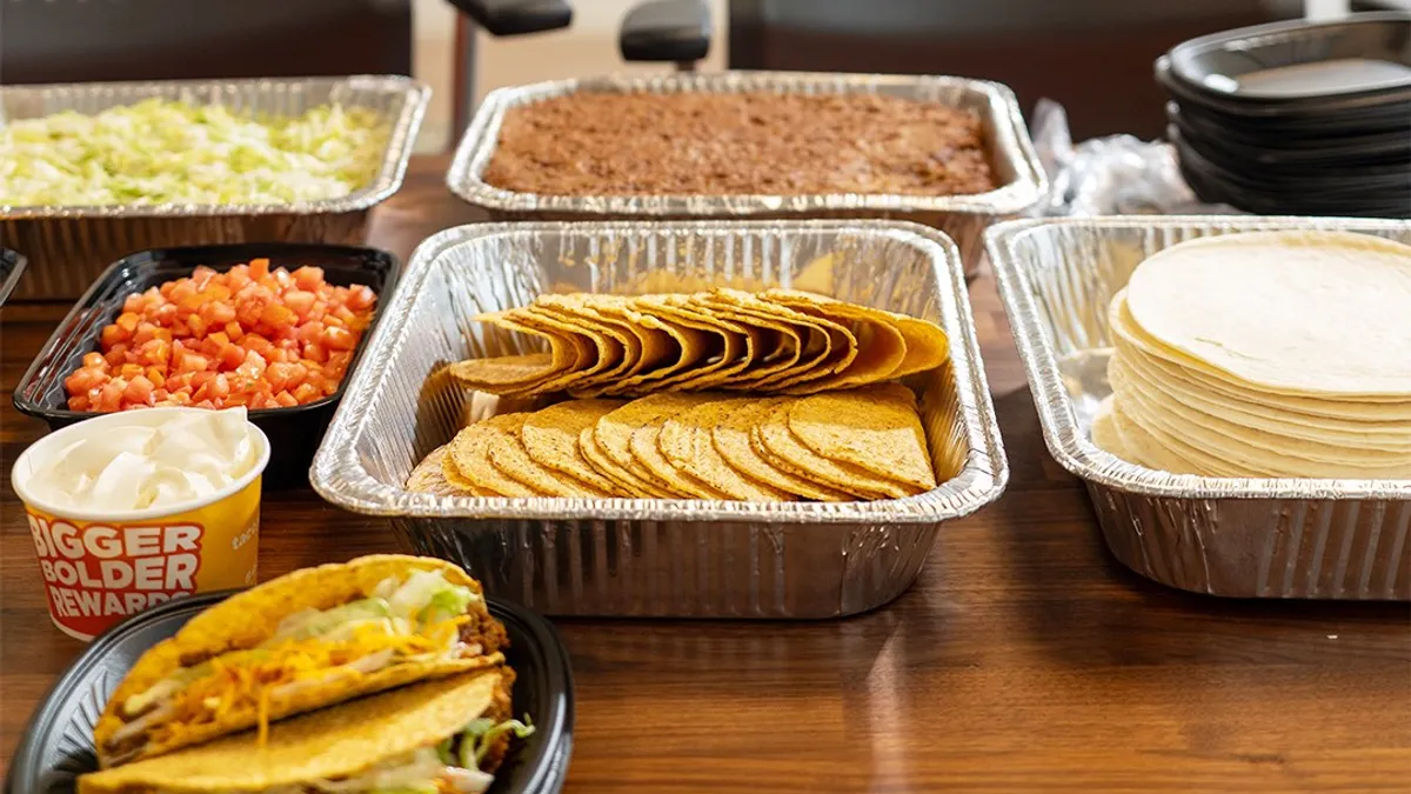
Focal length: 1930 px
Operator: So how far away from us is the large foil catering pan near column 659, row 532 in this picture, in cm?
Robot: 75.3 cm or so.
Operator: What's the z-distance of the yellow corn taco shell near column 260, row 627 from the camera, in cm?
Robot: I'd estimate 69.2 cm.
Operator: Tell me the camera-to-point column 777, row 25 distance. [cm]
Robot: It's roughly 140.6 cm from the lens.
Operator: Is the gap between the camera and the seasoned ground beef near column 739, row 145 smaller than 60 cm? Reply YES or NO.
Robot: NO.
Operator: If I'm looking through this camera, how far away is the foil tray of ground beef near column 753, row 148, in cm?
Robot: 116.1 cm.
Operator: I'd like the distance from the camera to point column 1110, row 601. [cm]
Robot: Roughly 80.0 cm.
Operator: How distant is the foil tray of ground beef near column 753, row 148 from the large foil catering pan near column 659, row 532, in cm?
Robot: Around 45.7 cm, point to point.
